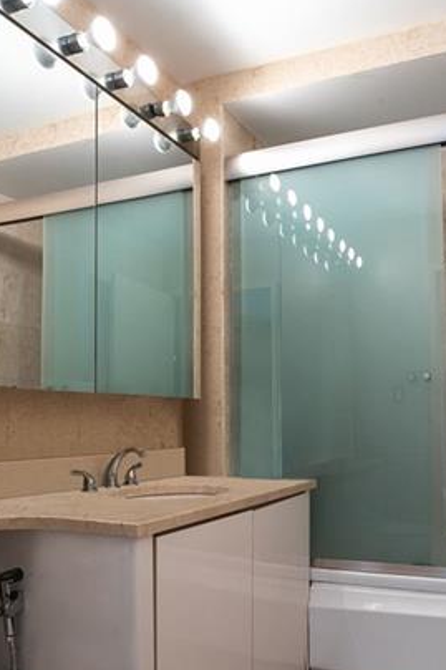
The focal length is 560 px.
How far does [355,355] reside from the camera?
211 cm

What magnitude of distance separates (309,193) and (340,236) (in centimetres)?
22

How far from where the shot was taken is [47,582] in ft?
3.78

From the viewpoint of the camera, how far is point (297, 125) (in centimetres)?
264

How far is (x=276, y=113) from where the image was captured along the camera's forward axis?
2546 mm

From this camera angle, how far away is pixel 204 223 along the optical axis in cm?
243

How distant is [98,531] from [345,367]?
1286 mm

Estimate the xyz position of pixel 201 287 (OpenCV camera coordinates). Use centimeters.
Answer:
(-8, -18, 239)

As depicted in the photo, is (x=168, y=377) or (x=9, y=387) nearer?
(x=9, y=387)

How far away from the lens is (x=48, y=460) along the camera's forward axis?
1.62 meters

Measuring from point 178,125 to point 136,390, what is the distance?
1057 mm

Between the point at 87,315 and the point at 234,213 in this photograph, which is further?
the point at 234,213

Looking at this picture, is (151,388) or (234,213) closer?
(151,388)

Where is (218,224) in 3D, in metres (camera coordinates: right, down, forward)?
(-0.01, -0.43, 2.40)

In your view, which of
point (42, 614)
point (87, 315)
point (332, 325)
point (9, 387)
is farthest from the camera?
point (332, 325)

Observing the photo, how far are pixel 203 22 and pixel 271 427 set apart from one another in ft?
4.83

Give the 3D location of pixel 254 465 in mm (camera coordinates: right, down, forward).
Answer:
(131, 539, 2237)

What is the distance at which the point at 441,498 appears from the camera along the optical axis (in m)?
1.90

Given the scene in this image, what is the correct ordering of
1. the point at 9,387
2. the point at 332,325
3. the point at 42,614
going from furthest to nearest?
the point at 332,325, the point at 9,387, the point at 42,614

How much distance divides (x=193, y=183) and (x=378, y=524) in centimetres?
152

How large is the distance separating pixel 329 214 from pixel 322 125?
61cm

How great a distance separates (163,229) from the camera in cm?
219

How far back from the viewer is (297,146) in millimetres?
2292
